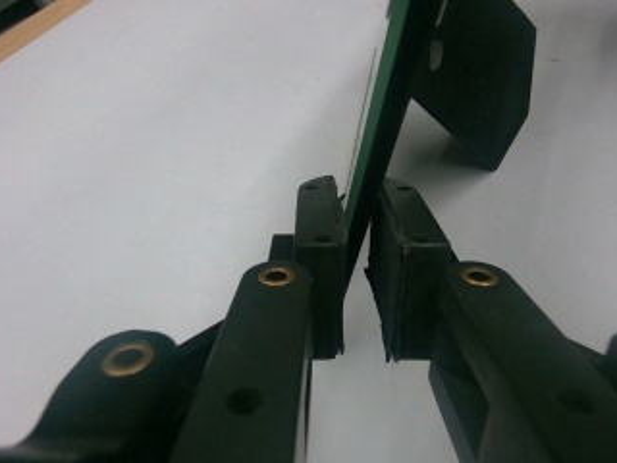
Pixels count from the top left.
The scene depth at the surface at (211,27) is 31.6 cm.
The camera is separated from the surface at (226,274) by 18.7 cm.
The surface at (288,265) appears at a camera distance of 8.1 cm.
The surface at (31,116) lies at roughly 28.1 cm from the camera.
Ranking the surface at (272,70) and the surface at (267,244) by depth, the farther comes out as the surface at (272,70).
The camera sees the surface at (614,313) at a depth of 15.0 cm.
